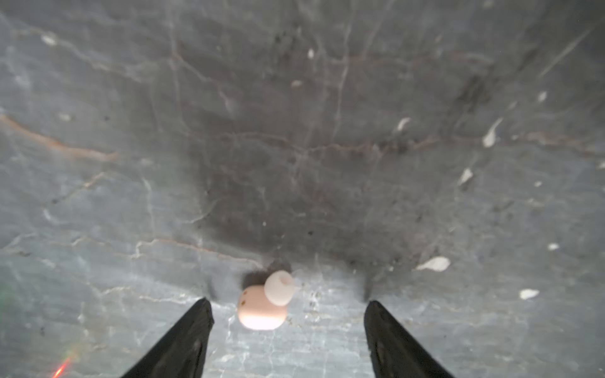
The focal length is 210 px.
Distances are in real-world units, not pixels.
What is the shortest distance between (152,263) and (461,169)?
0.12 meters

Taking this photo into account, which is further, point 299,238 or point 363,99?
point 299,238

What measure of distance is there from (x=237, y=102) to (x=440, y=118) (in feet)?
0.20

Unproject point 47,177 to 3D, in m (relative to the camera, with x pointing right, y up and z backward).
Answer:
(-0.084, 0.004, -0.073)

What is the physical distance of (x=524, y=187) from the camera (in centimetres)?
7.4

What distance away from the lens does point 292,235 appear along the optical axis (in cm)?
8.4

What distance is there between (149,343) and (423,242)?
0.491ft

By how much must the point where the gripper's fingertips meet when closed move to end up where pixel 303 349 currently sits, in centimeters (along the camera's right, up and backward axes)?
(0.9, -3.5, -2.7)

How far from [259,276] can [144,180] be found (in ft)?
0.19

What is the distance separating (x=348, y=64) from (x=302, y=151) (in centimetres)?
2.6

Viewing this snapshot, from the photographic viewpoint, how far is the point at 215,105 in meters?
0.06

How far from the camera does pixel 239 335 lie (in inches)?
4.53

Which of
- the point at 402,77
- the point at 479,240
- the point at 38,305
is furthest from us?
the point at 38,305

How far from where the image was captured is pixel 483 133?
65mm

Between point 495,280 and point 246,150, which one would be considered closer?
point 246,150

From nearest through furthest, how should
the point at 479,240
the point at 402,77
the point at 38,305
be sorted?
the point at 402,77
the point at 479,240
the point at 38,305

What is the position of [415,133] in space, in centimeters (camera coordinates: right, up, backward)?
(3.9, 1.6, -6.5)

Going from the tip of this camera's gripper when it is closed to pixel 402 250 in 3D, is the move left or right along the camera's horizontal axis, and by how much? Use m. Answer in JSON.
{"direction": "right", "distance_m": 0.048}

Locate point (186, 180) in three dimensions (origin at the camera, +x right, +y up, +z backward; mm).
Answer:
(-36, 3, -73)

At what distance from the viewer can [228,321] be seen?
0.11 metres

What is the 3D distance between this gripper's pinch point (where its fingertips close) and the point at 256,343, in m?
0.04

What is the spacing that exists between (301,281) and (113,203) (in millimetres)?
80

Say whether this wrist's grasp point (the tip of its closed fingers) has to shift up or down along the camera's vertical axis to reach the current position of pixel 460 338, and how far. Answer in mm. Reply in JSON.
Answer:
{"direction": "down", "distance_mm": 25}

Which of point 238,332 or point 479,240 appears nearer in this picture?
point 479,240

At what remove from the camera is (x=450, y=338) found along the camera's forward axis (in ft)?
0.38

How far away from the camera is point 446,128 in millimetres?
65

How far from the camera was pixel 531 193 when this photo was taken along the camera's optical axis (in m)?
0.07
